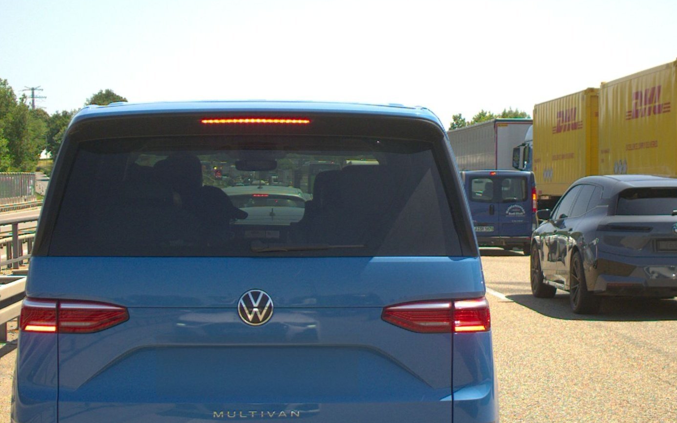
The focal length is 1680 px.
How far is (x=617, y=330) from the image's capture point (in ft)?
60.0

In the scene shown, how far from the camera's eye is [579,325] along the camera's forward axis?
18956mm

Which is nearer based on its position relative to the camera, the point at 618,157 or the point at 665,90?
the point at 665,90

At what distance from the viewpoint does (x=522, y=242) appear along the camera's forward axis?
126 feet

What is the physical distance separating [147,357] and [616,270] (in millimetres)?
14299

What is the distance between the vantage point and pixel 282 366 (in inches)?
240

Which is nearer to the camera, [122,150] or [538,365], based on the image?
[122,150]

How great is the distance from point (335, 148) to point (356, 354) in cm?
76

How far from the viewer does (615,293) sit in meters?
19.8

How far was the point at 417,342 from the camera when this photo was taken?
242 inches

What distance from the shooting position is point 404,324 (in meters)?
6.10

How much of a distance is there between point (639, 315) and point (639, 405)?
851 cm

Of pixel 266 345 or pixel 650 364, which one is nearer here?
pixel 266 345

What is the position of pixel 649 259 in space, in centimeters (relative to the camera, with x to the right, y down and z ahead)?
(360, 55, 1954)

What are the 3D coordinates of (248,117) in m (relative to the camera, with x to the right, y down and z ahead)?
(-0.33, -0.34, 6.15)

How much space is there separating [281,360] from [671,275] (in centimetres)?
1402

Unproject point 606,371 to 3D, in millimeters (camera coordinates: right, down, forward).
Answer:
(2245, 1334, 14118)

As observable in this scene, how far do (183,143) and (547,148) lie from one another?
4370cm

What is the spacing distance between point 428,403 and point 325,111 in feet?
4.09

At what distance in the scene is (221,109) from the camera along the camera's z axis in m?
6.69

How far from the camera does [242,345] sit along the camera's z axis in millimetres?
6058

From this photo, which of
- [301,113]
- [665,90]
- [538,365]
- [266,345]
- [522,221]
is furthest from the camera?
[522,221]

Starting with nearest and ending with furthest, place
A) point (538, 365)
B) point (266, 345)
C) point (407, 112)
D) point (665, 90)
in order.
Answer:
point (266, 345) < point (407, 112) < point (538, 365) < point (665, 90)
